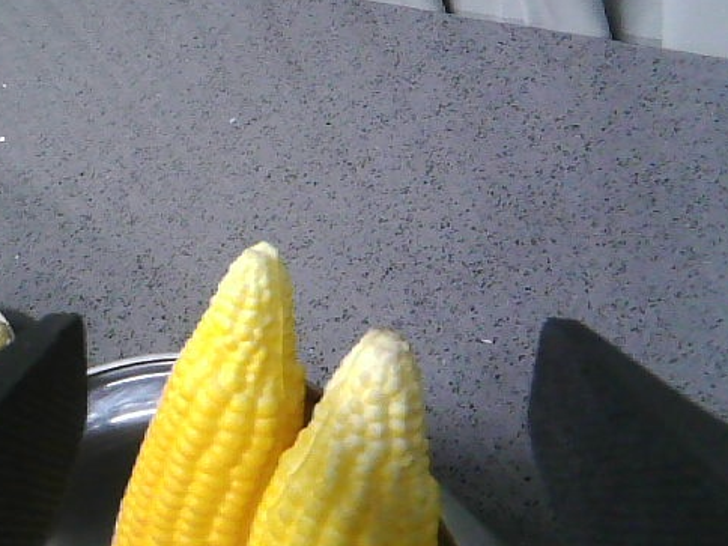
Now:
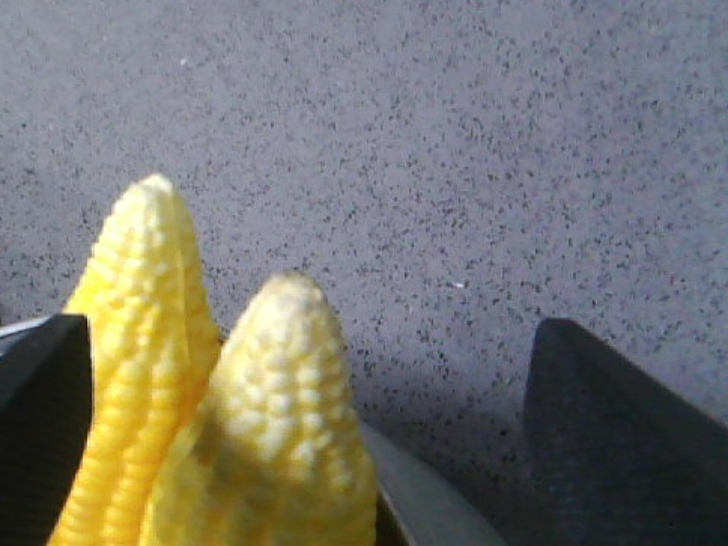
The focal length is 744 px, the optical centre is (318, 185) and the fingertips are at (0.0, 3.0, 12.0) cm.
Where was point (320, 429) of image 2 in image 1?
[404, 451]
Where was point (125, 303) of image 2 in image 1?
[239, 346]
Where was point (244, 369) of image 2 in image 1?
[348, 401]
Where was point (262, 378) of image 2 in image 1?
[362, 409]
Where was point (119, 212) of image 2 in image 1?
[235, 272]
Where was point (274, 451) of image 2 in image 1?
[370, 467]
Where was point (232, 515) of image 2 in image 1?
[336, 516]
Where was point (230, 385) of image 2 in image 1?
[336, 414]
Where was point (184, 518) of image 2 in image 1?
[295, 519]
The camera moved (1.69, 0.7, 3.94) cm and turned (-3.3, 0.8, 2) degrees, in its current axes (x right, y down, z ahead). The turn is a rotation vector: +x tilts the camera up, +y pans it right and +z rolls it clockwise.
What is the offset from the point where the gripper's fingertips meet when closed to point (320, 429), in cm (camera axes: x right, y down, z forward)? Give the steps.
In image 1: (404, 451)
Lens distortion: small
Without the rotation = (404, 451) rotated by (3.3, -0.8, -2) degrees = (400, 400)
Shift in x = 400 - 320 = 80 px
Pixels from centre = 400 - 318 = 82 px
Depth = (focal length · move right - pixels from centre · move ahead) / shift = (744 · 1.69 - 82 · 3.94) / 80 = (1257.36 - 323.08) / 80 = 934.28 / 80 = 11.7 cm
Right of the camera = (x - centre x) · depth / focal length = (320 - 318) · 11.7 / 744 = 0.0 cm
Down from the camera = (y - centre y) · depth / focal length = (429 - 185) · 11.7 / 744 = 3.8 cm
Offset = (right, down, depth) - fingertips = (0.0, 3.8, 11.7) - (0.0, 3.0, 12.0) = (0.0, 0.8, -0.3) cm
Is that point where the fingertips would close? yes
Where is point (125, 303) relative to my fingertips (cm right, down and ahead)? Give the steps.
In image 1: (239, 346)
Lens distortion: small
Without the rotation = (239, 346) rotated by (3.3, -0.8, -2) degrees = (234, 305)
Shift in x = 234 - 125 = 109 px
Pixels from centre = 234 - 318 = -84 px
Depth = (focal length · move right - pixels from centre · move ahead) / shift = (744 · 1.69 - (-84) · 3.94) / 109 = (1257.36 - (-330.96)) / 109 = 1588.32 / 109 = 14.6 cm
Right of the camera = (x - centre x) · depth / focal length = (125 - 318) · 14.6 / 744 = -3.8 cm
Down from the camera = (y - centre y) · depth / focal length = (303 - 185) · 14.6 / 744 = 2.3 cm
Offset = (right, down, depth) - fingertips = (-3.8, 2.3, 14.6) - (0.0, 3.0, 12.0) = (-3.8, -0.7, 2.6) cm
Is that point where the fingertips would close? no
